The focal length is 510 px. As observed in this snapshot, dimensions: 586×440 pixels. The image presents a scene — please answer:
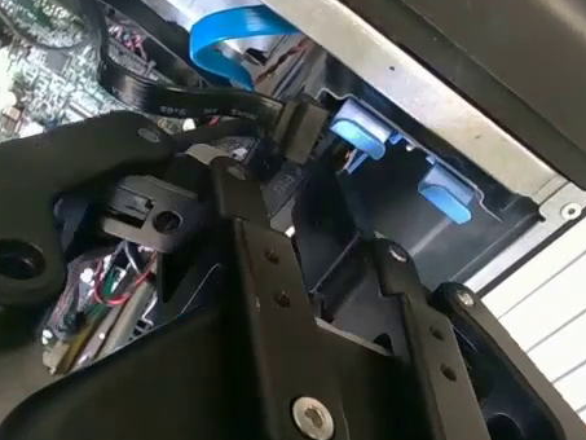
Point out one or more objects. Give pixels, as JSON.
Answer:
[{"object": "flat black disk wire", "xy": [299, 127]}, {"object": "blue disk wire", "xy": [227, 25]}]

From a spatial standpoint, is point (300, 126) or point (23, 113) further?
point (23, 113)

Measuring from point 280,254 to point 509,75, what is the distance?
0.069 m

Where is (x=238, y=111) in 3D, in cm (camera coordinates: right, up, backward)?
(-1.3, 2.5, -11.7)

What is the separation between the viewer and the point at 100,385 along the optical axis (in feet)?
0.213

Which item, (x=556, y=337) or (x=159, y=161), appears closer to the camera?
(x=159, y=161)

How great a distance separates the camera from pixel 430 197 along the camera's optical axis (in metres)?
0.147

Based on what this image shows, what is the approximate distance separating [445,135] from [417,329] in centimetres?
5.3

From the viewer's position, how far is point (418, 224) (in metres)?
0.194

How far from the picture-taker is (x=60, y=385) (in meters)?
0.064

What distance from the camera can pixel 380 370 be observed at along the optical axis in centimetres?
9.2

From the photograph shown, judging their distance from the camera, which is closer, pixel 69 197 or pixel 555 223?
pixel 69 197

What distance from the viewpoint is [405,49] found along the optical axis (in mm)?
117

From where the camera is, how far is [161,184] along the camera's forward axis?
0.354 feet

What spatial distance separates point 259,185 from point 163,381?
0.060 meters

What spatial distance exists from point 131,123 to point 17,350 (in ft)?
0.185

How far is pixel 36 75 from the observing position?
0.931 feet

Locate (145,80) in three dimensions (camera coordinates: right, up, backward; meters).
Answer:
(-0.031, 0.029, -0.106)
